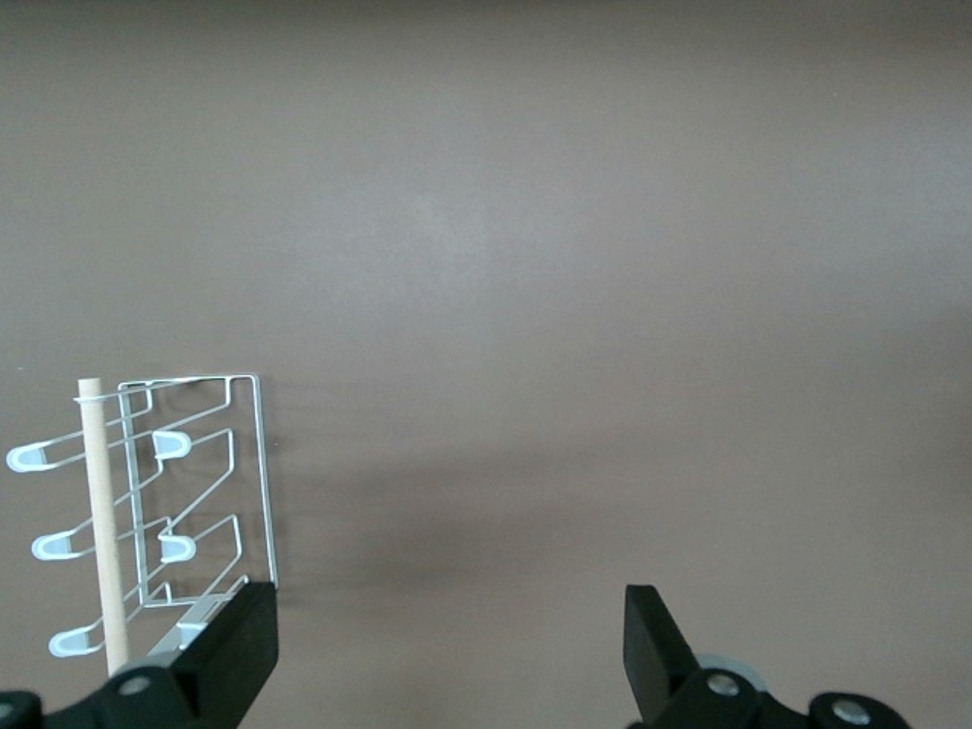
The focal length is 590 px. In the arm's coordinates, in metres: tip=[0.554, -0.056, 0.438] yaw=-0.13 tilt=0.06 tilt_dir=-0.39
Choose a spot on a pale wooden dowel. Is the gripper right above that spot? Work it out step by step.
Pale wooden dowel: at (104, 518)
Going straight down, the gripper lands at: (455, 388)
Error right in the picture: about -0.255 m
Error up in the picture: about -0.066 m
Picture right, in the arm's axes = (cos(yaw), sin(yaw)) = (cos(-0.13), sin(-0.13)) = (0.992, -0.130)
Picture up, in the arm's axes = (-sin(yaw), cos(yaw)) = (0.130, 0.992)
Move = error right * picture right + error up * picture up = -0.255 * (0.992, -0.130) + (-0.066) * (0.130, 0.992) = (-0.262, -0.032) m
Target = tip + move = (0.554, -0.056) + (-0.262, -0.032) = (0.292, -0.088) m
Distance to move = sqrt((-0.262)^2 + (-0.032)^2) = 0.264 m
Lined up (within 0.02 m)? 0.264 >= 0.02, so no
